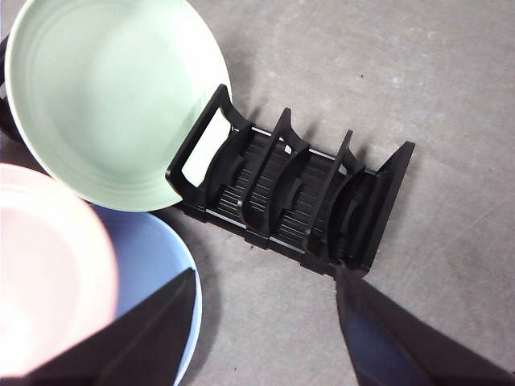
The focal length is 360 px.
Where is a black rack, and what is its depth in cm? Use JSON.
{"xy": [306, 204], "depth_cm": 36.2}
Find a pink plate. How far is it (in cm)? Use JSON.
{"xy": [58, 261], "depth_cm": 29.6}
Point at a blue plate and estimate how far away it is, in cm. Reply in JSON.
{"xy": [153, 255], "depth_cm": 34.6}
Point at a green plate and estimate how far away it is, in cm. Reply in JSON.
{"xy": [111, 80], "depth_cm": 31.6}
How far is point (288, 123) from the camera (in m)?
0.34
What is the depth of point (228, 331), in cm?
32.6
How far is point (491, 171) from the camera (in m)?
0.38
